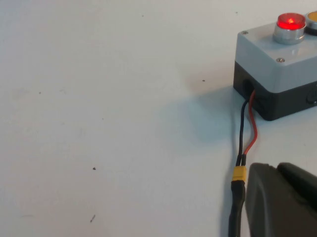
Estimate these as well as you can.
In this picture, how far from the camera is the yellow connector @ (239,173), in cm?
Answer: about 26.8 cm
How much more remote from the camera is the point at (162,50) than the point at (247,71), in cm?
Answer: about 13.2 cm
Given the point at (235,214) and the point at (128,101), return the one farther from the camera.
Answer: the point at (128,101)
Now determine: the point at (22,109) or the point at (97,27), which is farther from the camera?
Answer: the point at (97,27)
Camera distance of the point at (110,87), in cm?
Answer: about 40.5 cm
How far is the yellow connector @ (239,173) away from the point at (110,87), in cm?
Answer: about 21.4 cm
